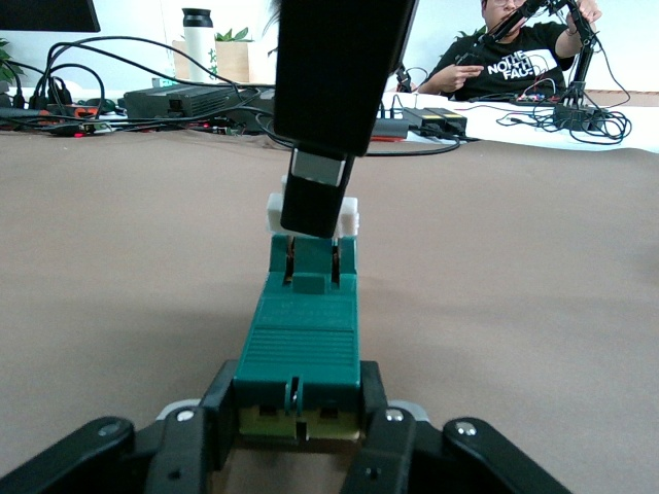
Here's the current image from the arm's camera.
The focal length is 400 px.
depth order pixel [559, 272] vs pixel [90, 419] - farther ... pixel [559, 272]
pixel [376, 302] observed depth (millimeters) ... 227
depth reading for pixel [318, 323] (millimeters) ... 158
